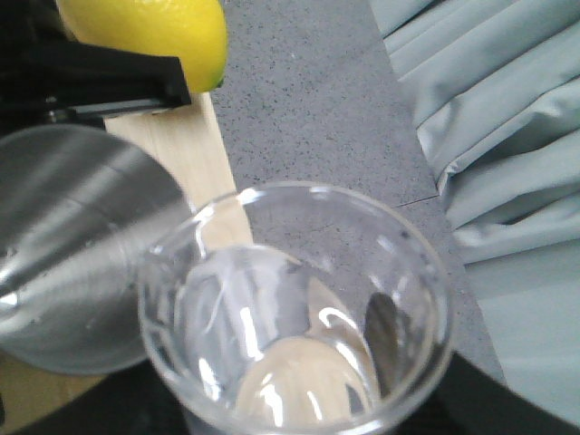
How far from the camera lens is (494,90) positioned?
0.47 meters

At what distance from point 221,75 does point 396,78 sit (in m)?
0.35

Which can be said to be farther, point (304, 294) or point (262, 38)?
point (262, 38)

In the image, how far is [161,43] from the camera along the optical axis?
0.645 ft

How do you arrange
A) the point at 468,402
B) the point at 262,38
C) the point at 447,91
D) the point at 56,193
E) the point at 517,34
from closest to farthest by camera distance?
the point at 468,402 → the point at 56,193 → the point at 262,38 → the point at 517,34 → the point at 447,91

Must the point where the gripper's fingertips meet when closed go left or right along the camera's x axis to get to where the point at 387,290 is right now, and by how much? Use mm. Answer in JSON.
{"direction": "right", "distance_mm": 20}

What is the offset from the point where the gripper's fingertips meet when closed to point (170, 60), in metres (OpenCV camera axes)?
(-0.046, -0.087, 0.049)

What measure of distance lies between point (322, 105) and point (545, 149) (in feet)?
0.75

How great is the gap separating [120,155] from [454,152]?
18.38 inches

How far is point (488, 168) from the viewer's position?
48.8 centimetres

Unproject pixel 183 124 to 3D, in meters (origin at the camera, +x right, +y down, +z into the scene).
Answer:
(-0.063, -0.048, 0.256)

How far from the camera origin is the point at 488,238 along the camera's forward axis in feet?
1.61

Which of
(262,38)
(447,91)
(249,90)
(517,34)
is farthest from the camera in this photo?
(447,91)

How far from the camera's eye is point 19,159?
81mm

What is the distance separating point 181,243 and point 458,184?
1.566 feet

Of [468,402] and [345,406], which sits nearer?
[468,402]

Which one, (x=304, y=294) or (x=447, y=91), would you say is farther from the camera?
(x=447, y=91)

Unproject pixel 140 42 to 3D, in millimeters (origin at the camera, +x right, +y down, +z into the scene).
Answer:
(-66, -72, 194)

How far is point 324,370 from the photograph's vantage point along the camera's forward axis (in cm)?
10.7

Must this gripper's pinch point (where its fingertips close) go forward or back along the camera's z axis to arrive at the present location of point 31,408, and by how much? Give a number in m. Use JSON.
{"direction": "forward", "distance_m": 0.047}

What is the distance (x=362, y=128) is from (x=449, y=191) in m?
0.15

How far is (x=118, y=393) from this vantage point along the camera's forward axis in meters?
0.07

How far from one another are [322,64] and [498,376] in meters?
0.39

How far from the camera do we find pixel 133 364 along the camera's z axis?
0.264 ft

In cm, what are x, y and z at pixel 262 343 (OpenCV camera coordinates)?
(-0.7, 3.2, 10.7)

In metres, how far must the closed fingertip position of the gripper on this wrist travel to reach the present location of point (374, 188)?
0.32

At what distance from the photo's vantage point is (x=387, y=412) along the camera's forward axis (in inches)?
3.15
